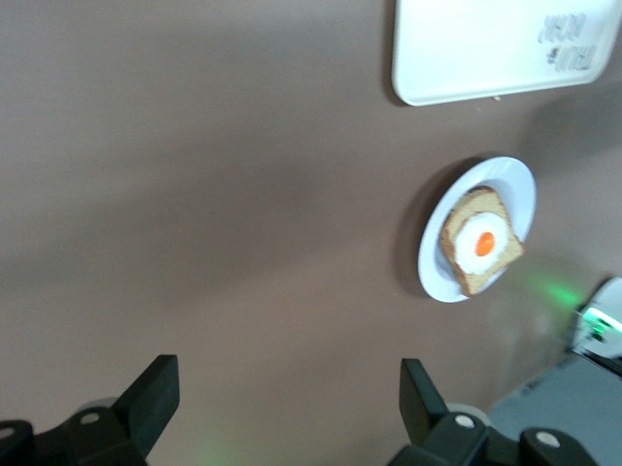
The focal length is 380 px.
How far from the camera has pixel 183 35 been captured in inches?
11.49

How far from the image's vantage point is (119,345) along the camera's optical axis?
1.227 feet

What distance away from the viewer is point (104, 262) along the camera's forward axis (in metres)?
0.334

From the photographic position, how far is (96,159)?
0.299 m

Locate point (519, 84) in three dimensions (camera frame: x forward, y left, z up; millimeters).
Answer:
(483, -266, 197)

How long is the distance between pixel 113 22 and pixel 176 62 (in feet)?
0.157

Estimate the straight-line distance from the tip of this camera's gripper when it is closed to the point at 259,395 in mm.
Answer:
369

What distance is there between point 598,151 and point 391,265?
0.446m

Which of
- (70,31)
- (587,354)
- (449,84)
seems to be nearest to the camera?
(70,31)

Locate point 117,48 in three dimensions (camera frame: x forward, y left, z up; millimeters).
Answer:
(276, 145, 140)

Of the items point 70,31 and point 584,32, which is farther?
point 584,32

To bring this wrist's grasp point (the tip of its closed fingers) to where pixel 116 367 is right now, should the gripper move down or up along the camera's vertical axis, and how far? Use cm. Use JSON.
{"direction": "down", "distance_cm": 7.1}

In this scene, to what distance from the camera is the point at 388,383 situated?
2.068 feet

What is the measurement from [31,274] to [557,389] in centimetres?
122.9

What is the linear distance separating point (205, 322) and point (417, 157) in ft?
1.026

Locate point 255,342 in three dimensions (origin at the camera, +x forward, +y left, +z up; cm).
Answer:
(45.6, 7.1, -12.7)

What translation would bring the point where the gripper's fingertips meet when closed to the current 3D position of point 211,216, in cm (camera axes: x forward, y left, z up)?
(20.0, 8.9, 8.2)

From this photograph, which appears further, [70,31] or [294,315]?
[294,315]

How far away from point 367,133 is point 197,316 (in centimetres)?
27.0

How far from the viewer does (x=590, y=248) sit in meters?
0.780

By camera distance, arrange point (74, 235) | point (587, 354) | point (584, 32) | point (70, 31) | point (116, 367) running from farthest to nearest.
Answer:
point (587, 354), point (584, 32), point (116, 367), point (74, 235), point (70, 31)

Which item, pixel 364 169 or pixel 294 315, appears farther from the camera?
pixel 294 315

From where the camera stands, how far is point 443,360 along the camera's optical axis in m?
0.686

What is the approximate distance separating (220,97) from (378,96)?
0.168m

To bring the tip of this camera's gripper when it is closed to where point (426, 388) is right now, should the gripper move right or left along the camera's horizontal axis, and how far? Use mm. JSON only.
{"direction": "right", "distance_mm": 48}

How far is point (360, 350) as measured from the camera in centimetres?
55.8

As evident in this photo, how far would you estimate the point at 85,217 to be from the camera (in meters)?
0.312
